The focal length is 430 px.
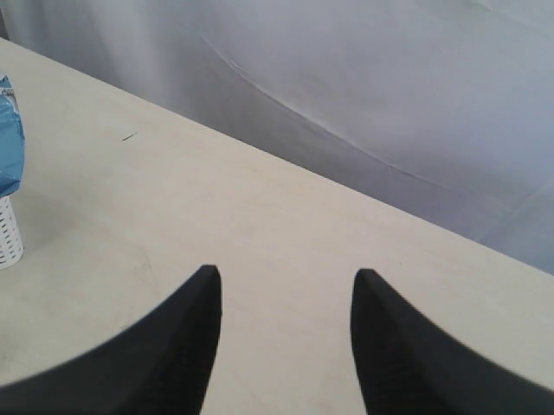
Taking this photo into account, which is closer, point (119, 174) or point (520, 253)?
point (119, 174)

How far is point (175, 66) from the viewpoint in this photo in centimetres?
79.6

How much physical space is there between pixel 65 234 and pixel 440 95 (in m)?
0.509

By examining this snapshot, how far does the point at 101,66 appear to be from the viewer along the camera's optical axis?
32.72 inches

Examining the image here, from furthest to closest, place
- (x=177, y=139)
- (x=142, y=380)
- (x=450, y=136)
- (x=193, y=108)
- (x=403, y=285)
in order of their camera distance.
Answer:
(x=193, y=108), (x=450, y=136), (x=177, y=139), (x=403, y=285), (x=142, y=380)

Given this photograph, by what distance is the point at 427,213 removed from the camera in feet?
2.509

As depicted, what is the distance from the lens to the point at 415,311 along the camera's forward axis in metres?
0.093

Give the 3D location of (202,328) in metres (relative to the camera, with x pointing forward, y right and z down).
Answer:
(0.095, -0.016, 0.031)

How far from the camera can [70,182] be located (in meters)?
0.440

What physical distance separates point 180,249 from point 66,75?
0.302 metres

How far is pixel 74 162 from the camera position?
1.504 ft

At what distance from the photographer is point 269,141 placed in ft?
2.672

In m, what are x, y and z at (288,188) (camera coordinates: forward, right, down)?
(0.493, 0.015, -0.003)

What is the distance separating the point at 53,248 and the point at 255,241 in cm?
18.7

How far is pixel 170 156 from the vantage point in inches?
19.32

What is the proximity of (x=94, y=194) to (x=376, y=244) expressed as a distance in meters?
0.299

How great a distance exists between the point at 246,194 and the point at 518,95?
1.263ft

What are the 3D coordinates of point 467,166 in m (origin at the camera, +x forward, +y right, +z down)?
(0.665, 0.297, -0.039)

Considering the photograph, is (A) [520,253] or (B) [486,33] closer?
(B) [486,33]

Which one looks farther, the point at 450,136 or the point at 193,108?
the point at 193,108

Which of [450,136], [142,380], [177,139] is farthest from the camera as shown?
[450,136]

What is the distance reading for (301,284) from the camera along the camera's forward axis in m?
0.414

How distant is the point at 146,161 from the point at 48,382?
43.9 cm
